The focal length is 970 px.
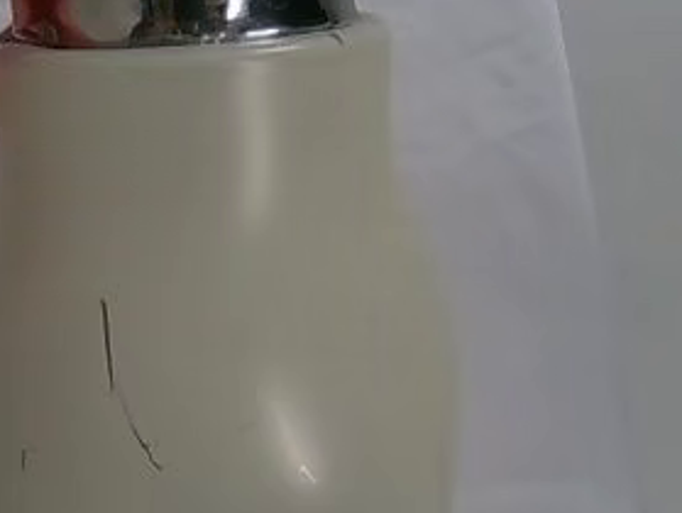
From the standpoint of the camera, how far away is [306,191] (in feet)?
0.372

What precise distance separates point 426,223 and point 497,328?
0.067 m

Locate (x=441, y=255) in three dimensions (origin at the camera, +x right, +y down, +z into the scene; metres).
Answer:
(0.051, 0.000, 0.529)

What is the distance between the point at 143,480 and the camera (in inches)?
4.52

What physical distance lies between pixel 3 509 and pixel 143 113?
0.057 meters

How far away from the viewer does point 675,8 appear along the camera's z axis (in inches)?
27.83

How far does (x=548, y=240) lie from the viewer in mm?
532

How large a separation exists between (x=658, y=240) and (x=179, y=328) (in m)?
0.620

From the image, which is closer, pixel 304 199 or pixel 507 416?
pixel 304 199

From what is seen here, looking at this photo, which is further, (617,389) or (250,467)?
(617,389)

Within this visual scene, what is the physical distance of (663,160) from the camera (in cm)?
69.5

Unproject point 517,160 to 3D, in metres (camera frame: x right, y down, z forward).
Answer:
(0.091, -0.049, 0.539)

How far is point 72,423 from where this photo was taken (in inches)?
4.50

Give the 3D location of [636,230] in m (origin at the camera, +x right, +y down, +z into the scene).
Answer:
(0.195, -0.015, 0.689)

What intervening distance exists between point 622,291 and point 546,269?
175 millimetres

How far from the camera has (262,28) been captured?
10.9 centimetres

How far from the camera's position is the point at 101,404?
0.113 m

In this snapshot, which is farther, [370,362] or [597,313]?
[597,313]

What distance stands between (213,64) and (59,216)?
0.083 feet

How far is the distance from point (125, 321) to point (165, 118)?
2.4 cm

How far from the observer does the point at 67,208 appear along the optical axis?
0.111 m
